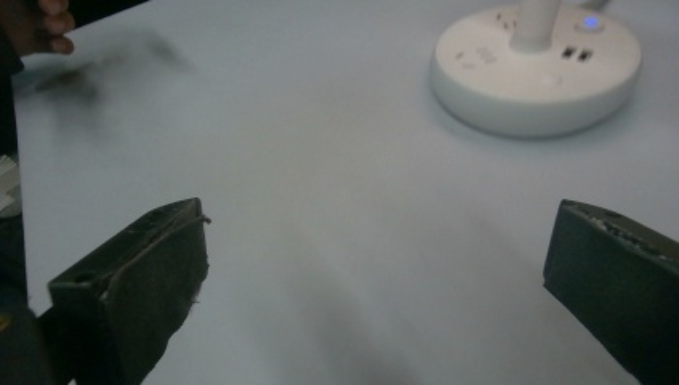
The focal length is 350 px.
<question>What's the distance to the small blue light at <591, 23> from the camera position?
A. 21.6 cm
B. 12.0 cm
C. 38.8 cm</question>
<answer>A. 21.6 cm</answer>
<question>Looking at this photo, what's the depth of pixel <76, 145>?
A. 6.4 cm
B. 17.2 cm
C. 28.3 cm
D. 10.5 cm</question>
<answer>C. 28.3 cm</answer>
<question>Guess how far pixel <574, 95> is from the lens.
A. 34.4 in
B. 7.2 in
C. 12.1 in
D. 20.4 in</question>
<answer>B. 7.2 in</answer>
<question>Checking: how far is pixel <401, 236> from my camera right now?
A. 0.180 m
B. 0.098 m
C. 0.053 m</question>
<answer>A. 0.180 m</answer>
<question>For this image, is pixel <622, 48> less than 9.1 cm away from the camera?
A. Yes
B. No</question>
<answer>B. No</answer>
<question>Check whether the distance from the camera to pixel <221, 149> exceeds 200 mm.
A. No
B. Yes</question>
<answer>B. Yes</answer>
